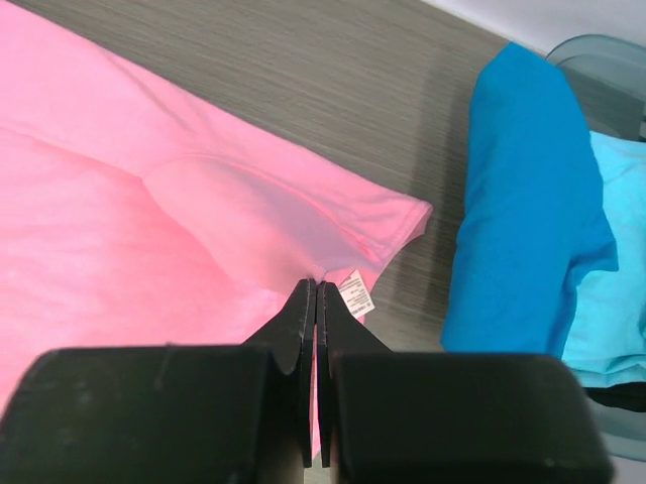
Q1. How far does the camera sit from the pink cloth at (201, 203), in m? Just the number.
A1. 0.350

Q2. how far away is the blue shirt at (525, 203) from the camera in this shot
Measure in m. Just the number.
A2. 0.287

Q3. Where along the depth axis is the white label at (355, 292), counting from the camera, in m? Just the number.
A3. 0.373

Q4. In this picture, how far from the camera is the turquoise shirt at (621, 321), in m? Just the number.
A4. 0.364

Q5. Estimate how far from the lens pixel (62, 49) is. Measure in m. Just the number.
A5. 0.361

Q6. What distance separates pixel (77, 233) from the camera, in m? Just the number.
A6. 0.344

